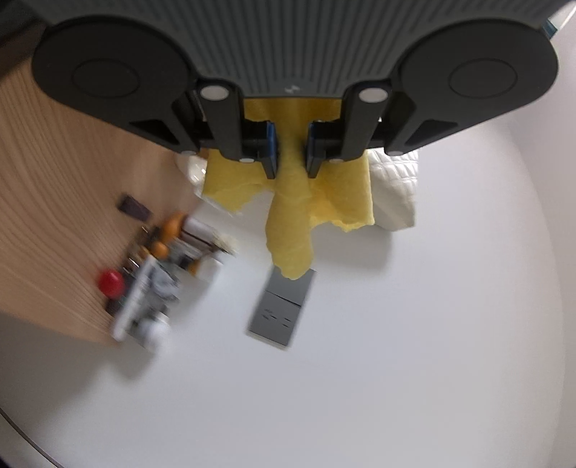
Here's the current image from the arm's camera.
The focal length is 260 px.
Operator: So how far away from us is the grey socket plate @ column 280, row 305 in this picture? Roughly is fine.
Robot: Depth: 506 millimeters.
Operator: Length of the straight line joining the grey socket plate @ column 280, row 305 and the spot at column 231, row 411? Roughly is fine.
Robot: It comes to 223 millimeters.
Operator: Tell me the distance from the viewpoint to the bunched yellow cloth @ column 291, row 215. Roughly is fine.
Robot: The camera is 131 millimeters from the bunched yellow cloth @ column 291, row 215.
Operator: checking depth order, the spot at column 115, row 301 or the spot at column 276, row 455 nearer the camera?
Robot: The spot at column 115, row 301, it seems.
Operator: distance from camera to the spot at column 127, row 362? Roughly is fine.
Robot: Looks like 369 millimeters.
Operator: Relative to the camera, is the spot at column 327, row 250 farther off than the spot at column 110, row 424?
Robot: Yes
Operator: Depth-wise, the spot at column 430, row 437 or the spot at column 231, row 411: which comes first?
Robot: The spot at column 231, row 411 is closest.
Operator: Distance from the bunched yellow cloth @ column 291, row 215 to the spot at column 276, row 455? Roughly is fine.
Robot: Around 475 millimeters, point to point.
